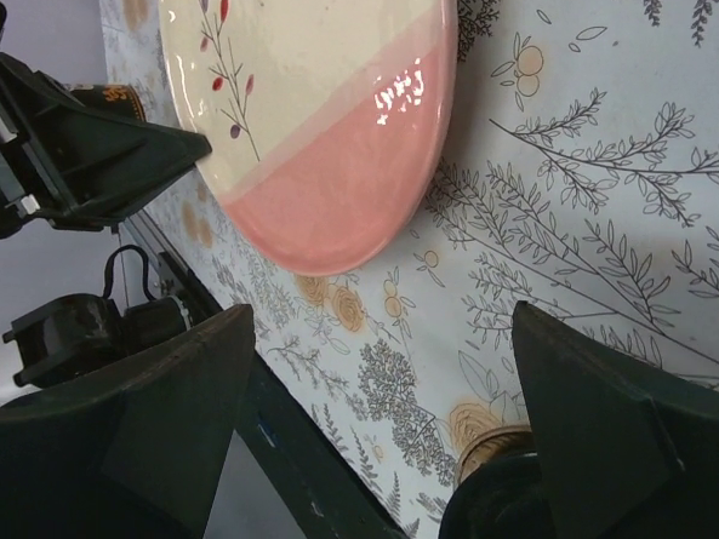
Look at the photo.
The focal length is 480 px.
### In the approach direction, what's the distance between the fingertips and the plate located at (309, 67) in centimeters? Round it. Write numbers in words.
Eleven centimetres.

### How much do the fingers need to go left or right to get in line with the plate located at (309, 67) in centimeters? Round it. Write numbers in words.
Three centimetres to the left.

